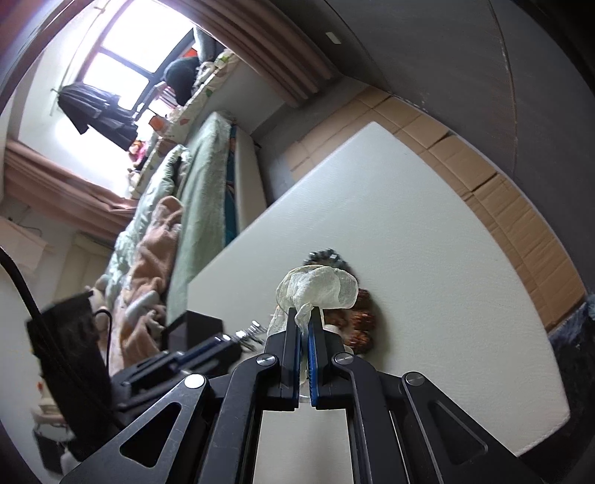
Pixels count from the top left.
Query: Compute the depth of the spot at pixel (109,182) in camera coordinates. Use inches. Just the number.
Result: 61.3
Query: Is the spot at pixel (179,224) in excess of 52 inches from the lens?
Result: no
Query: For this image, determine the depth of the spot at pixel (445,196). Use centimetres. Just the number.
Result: 16.0
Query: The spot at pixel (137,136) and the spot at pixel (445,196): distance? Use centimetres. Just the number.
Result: 286.4
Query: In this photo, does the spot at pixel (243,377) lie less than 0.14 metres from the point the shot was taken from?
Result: yes
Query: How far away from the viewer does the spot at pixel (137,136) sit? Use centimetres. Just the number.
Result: 181.4
